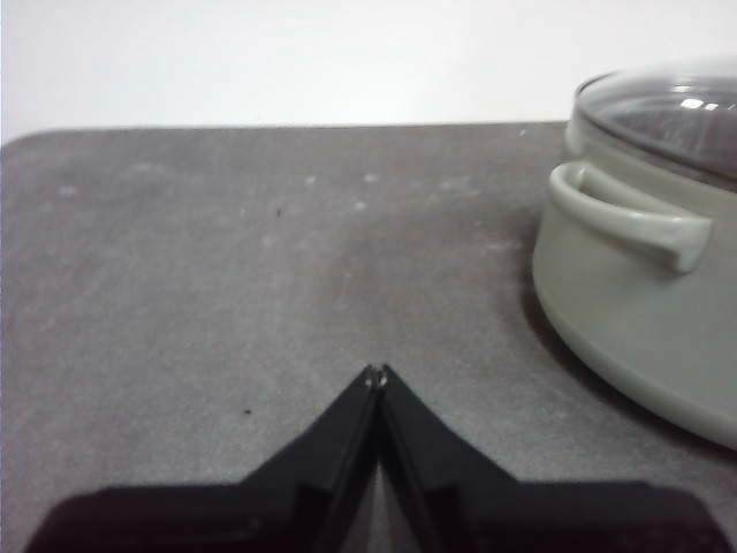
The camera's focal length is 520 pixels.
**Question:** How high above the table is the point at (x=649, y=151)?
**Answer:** about 13.5 cm

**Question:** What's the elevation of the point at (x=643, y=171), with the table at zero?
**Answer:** about 12.7 cm

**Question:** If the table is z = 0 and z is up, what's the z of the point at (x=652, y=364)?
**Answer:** about 4.3 cm

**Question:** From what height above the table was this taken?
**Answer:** about 20.9 cm

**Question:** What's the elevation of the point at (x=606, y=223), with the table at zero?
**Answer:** about 11.0 cm

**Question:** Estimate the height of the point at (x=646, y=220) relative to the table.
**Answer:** about 11.7 cm

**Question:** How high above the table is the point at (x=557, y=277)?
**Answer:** about 5.4 cm

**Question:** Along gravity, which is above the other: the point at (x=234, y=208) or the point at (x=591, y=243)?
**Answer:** the point at (x=591, y=243)

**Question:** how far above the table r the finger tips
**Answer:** about 11.5 cm

